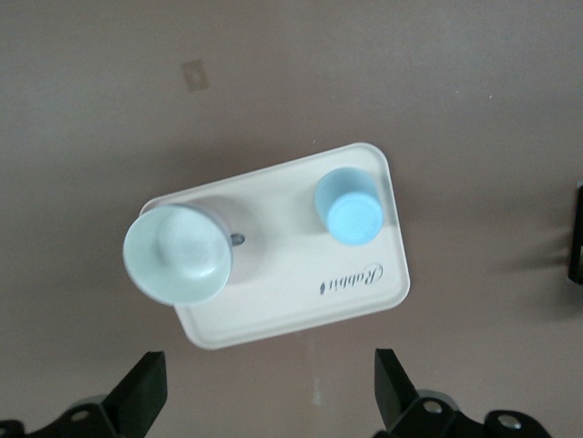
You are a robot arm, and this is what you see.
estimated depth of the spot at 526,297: 19 in
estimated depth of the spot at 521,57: 15 in
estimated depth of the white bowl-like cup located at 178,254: 17 in
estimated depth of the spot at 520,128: 16 in
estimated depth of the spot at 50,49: 15 in
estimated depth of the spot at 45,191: 17 in
